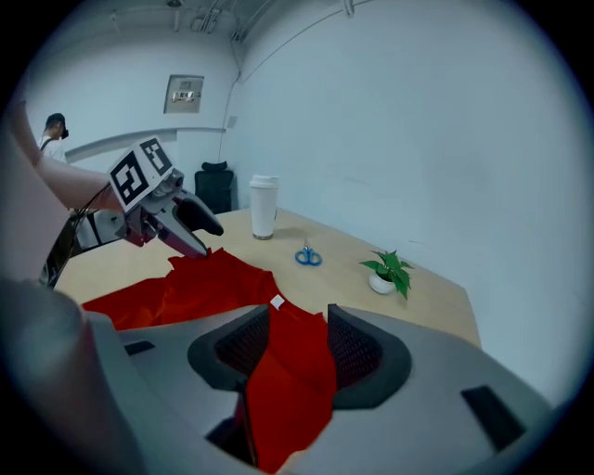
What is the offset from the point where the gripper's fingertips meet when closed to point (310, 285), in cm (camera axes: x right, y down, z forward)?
(3.4, 5.1, 19.1)

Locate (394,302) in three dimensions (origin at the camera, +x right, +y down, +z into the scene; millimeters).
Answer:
(219, 149, 266)

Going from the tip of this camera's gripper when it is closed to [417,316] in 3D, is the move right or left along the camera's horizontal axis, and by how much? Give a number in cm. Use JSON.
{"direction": "right", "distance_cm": 26.8}

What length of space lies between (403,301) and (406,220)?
0.319 meters

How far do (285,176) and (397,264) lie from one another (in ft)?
2.894

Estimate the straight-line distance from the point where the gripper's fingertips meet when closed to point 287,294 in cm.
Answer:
17.2

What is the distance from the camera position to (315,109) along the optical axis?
0.619 meters

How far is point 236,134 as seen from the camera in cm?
144.9

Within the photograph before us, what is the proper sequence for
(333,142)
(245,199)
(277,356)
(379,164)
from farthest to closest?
(245,199) → (333,142) → (379,164) → (277,356)

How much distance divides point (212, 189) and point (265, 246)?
1.621 meters

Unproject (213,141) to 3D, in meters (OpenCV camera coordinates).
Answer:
(-1.151, -1.300, 1.511)

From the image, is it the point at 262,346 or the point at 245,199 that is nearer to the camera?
the point at 262,346

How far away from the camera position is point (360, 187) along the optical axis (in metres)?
0.565

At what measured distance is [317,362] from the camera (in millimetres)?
152

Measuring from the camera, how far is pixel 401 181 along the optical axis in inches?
17.01

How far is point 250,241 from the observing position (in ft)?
1.385

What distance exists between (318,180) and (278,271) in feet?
1.911

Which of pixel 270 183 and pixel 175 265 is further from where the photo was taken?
pixel 270 183

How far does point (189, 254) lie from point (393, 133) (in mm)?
704

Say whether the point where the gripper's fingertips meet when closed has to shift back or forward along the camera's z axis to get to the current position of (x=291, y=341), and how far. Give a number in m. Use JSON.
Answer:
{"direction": "forward", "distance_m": 0.071}

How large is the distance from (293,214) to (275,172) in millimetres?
517

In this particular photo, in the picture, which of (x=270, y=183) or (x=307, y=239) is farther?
(x=307, y=239)

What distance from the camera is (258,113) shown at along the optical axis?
1.030 m

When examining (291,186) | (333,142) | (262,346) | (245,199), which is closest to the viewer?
(262,346)

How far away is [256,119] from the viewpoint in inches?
41.99

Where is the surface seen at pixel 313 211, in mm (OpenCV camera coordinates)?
(87, -149, 807)

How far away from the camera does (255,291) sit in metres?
0.247
